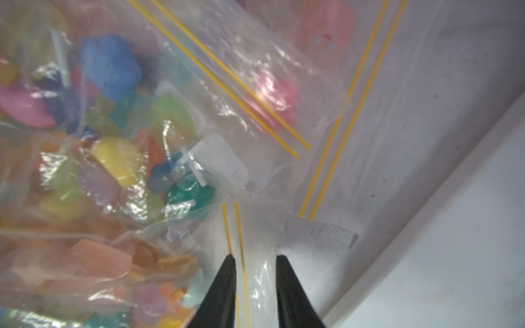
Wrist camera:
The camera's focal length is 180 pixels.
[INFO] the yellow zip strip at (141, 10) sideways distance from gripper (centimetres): left: 4
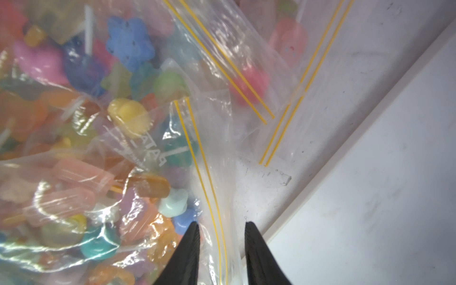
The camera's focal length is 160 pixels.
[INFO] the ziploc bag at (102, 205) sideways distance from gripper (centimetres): left: 7
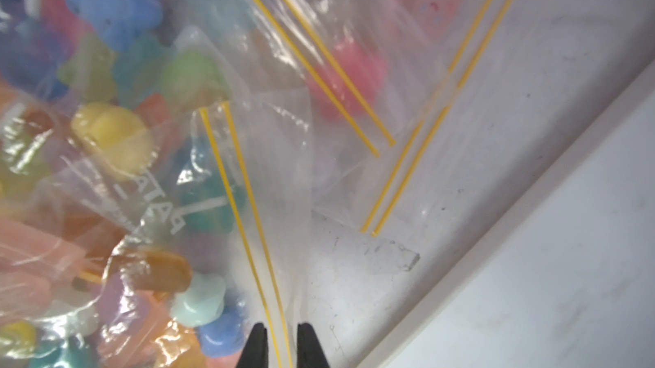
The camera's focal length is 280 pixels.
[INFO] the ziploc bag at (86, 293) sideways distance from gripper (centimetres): left: 6
